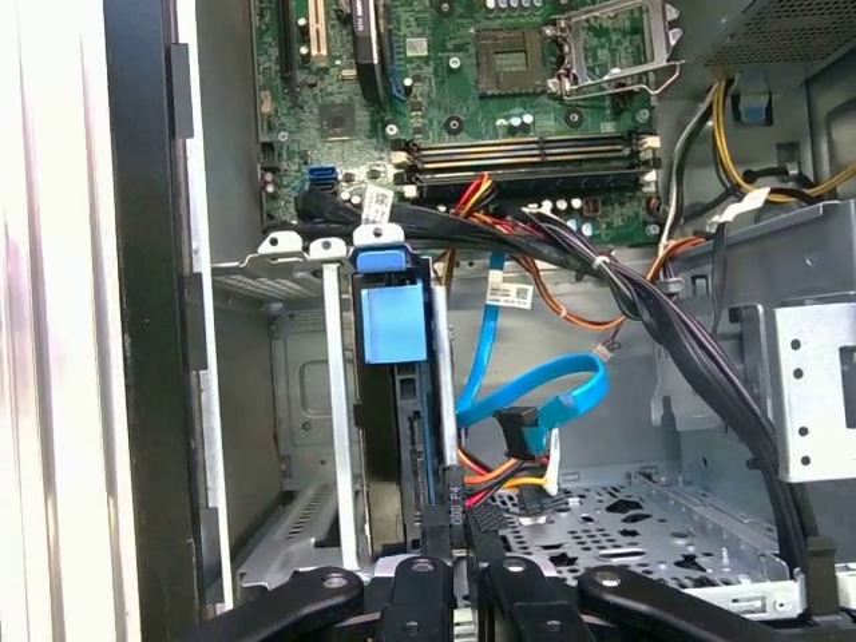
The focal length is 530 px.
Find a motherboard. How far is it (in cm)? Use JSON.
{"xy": [408, 96], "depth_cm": 32.9}
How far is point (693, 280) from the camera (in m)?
0.299
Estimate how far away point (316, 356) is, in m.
0.338
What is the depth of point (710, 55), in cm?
28.9
